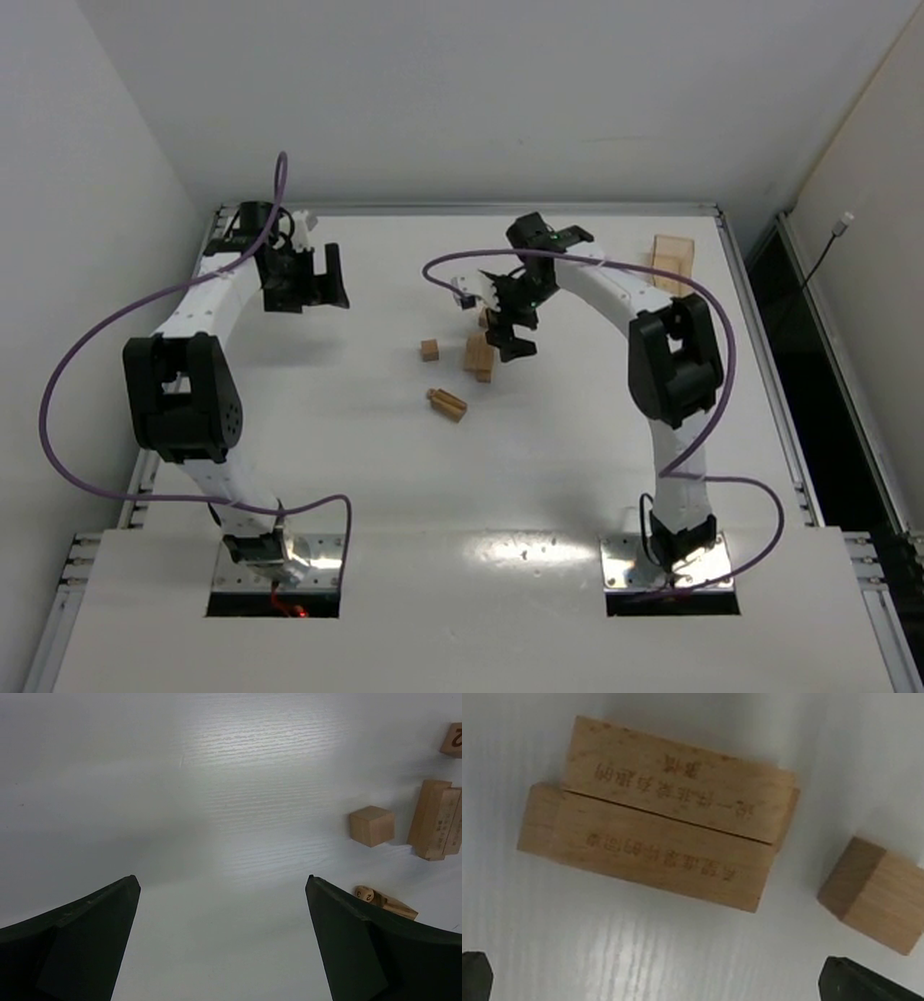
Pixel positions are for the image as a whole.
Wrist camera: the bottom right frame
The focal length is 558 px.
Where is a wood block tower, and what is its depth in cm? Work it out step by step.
Position in the image: (652, 832)
Endpoints: (641, 883), (678, 743)
Span in pixels = sqrt((678 - 641)**2 + (883 - 743)**2) = 145 px
Real span ~ 4.8 cm
Distance from the camera = focal length * real span / span in pixels = 558 * 4.8 / 145 = 18.5 cm
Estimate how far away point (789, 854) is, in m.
0.22
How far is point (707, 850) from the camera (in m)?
0.19
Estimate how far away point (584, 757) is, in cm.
18.1
